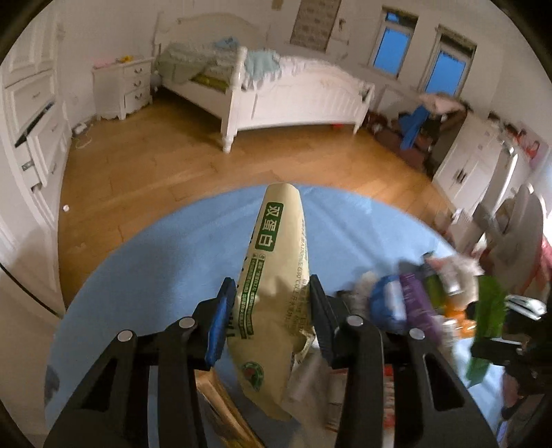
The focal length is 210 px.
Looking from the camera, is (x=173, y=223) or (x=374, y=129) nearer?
(x=173, y=223)

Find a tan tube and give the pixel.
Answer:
(224, 410)

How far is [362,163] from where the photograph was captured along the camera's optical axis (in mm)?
1768

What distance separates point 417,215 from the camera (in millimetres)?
1427

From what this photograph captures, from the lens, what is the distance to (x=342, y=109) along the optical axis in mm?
1926

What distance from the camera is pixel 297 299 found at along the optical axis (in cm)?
10.5

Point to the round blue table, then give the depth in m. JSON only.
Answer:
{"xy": [155, 261], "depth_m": 0.152}

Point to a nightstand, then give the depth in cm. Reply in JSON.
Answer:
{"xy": [124, 86], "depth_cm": 131.7}

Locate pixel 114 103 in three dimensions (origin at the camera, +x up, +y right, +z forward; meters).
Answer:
(1.250, -1.537, 1.388)

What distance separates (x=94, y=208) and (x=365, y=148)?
247.5 cm

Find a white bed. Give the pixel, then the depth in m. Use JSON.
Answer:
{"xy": [293, 96], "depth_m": 1.384}

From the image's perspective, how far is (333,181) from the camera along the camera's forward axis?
140.1cm

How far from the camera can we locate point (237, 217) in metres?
0.201

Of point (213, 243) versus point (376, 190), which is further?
point (376, 190)

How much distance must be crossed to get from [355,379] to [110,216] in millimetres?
1119

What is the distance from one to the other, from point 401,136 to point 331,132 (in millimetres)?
986

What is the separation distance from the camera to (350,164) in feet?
5.488

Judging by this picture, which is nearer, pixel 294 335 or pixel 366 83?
pixel 294 335

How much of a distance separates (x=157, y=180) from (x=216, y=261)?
1104 millimetres

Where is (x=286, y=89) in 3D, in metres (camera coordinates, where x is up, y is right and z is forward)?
(1.005, 0.108, 1.274)

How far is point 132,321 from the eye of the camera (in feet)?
0.390
